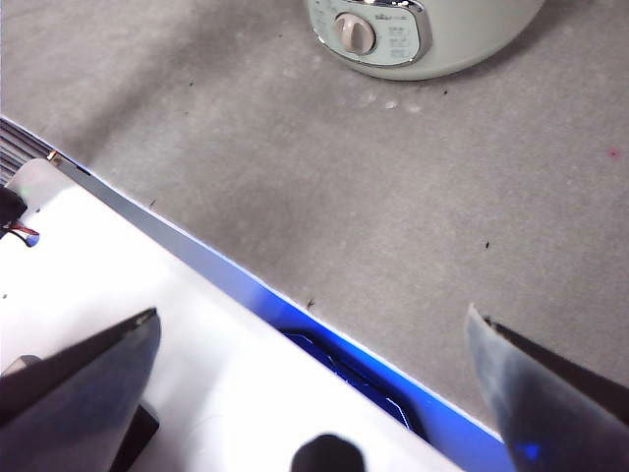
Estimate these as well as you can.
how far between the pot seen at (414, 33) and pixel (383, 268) ~198 mm.
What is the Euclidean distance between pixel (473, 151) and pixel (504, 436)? ~337 mm.
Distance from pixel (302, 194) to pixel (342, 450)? ~240 mm.
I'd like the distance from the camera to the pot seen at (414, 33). ~367 mm.
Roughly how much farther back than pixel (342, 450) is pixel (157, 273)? ~163 mm.
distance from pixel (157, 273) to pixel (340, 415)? ~228 mm.
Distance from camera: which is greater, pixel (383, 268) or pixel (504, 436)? Pixel (383, 268).
